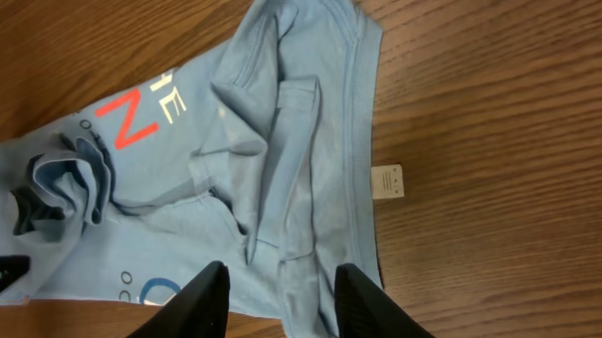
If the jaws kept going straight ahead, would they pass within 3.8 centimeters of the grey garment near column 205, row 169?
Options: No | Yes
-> No
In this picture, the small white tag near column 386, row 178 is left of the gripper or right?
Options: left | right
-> right
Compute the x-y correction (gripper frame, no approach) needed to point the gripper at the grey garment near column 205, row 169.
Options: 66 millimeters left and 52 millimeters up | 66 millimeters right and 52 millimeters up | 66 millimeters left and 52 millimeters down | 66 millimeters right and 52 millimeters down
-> 66 millimeters left and 52 millimeters down
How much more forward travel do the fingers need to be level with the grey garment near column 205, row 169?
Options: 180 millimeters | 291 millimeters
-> 180 millimeters
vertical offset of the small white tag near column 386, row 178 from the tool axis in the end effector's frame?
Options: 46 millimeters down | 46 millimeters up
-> 46 millimeters down
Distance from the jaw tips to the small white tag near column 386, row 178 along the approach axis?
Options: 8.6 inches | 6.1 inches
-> 6.1 inches
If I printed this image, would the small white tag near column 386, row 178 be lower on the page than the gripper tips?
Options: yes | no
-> no
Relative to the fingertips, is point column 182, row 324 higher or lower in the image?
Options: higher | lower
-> lower
